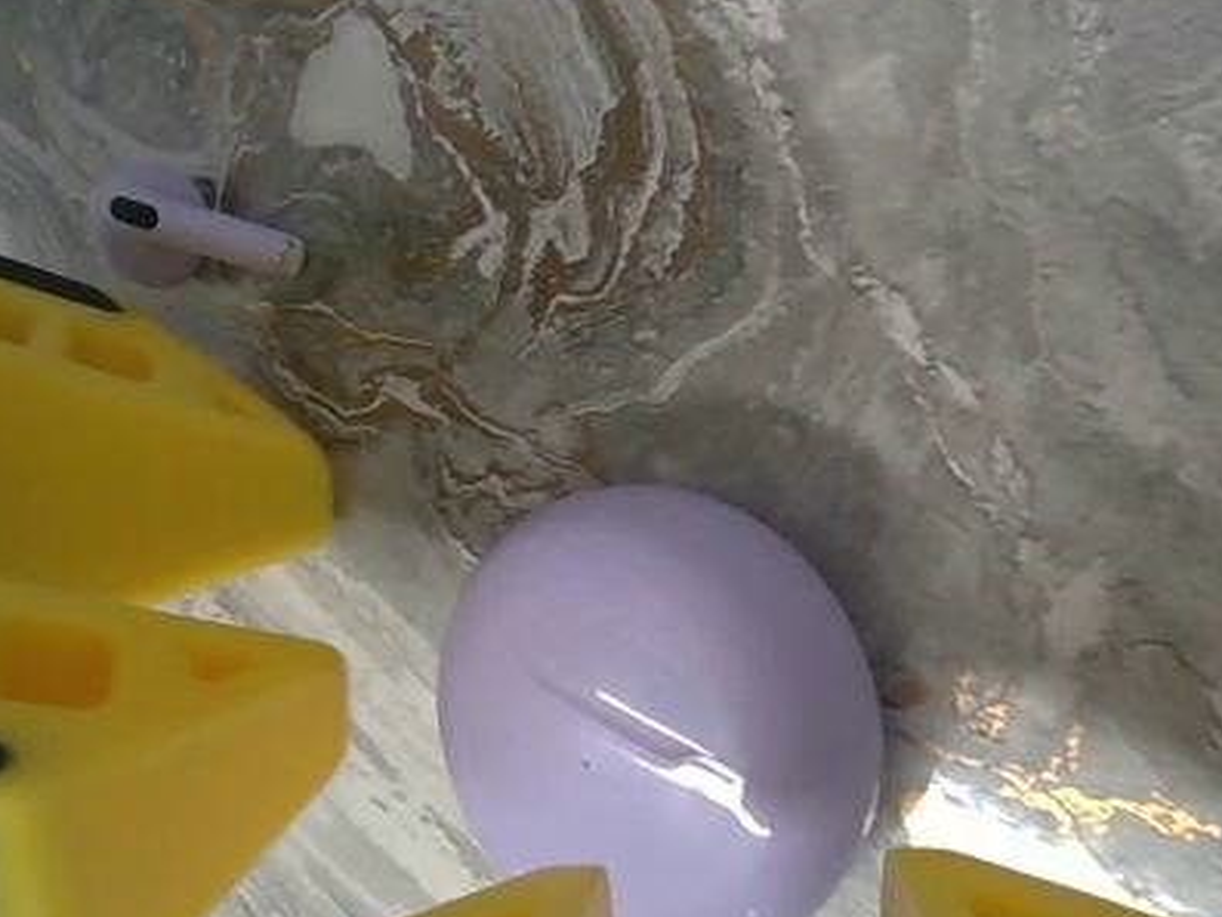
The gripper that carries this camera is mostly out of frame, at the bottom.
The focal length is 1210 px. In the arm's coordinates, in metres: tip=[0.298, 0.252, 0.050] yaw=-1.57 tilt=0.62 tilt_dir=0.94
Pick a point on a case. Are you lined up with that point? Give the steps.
Case: at (661, 714)
Spot straight below the gripper: (832, 839)
Gap right in the picture ≈ -0.014 m
Gap up in the picture ≈ 0.011 m
Picture right, in the arm's axes = (cos(yaw), sin(yaw)) = (cos(-1.57), sin(-1.57)) = (0.001, -1.000)
Picture up, in the arm's axes = (-sin(yaw), cos(yaw)) = (1.000, 0.001)
Move = gap right * picture right + gap up * picture up = -0.014 * (0.001, -1.000) + 0.011 * (1.000, 0.001) = (0.011, 0.014) m
Goal = tip + move = (0.298, 0.252) + (0.011, 0.014) = (0.309, 0.266) m
Length of the move = sqrt(0.011^2 + 0.014^2) = 0.018 m
Lined up (within 0.02 m)? 0.018 < 0.02, so yes
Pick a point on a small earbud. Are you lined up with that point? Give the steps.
Small earbud: at (189, 226)
Spot straight below the gripper: (832, 839)
Gap right in the picture ≈ -0.093 m
Gap up in the picture ≈ 0.059 m
Picture right, in the arm's axes = (cos(yaw), sin(yaw)) = (cos(-1.57), sin(-1.57)) = (0.001, -1.000)
Picture up, in the arm's axes = (-sin(yaw), cos(yaw)) = (1.000, 0.001)
Move = gap right * picture right + gap up * picture up = -0.093 * (0.001, -1.000) + 0.059 * (1.000, 0.001) = (0.059, 0.093) m
Goal = tip + move = (0.298, 0.252) + (0.059, 0.093) = (0.357, 0.345) m
Length of the move = sqrt(0.059^2 + 0.093^2) = 0.110 m
Lined up (within 0.02 m)? 0.110 >= 0.02, so no
